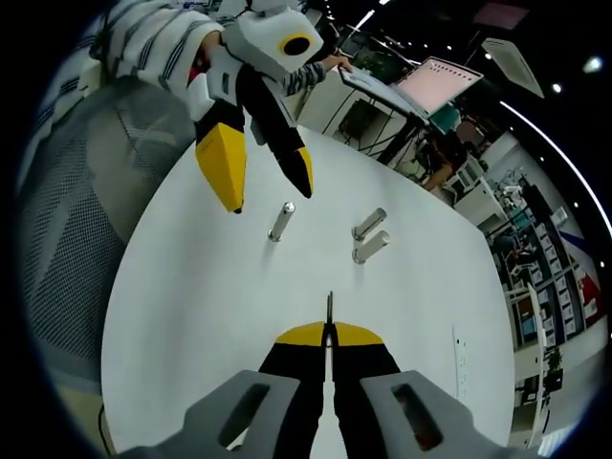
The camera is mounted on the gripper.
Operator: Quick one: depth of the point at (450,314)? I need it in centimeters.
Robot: approx. 35.0 centimeters
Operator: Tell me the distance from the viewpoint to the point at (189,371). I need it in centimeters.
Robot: approx. 13.5 centimeters
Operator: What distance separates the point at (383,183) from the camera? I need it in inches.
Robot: approx. 19.0 inches
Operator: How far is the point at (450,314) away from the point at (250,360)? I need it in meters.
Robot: approx. 0.404 meters
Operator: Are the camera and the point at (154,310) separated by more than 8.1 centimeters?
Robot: yes
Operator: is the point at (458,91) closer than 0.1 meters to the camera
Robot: no
